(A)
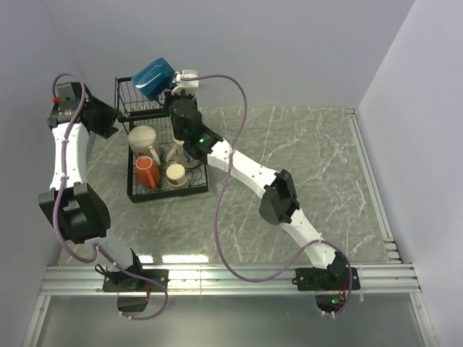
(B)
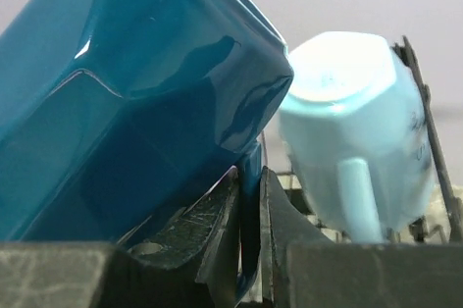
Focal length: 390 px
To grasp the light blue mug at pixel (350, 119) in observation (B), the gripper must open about 71 mm.
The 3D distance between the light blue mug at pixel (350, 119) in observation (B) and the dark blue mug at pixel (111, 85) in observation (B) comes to 109 mm.
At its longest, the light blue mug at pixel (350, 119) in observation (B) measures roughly 109 mm.
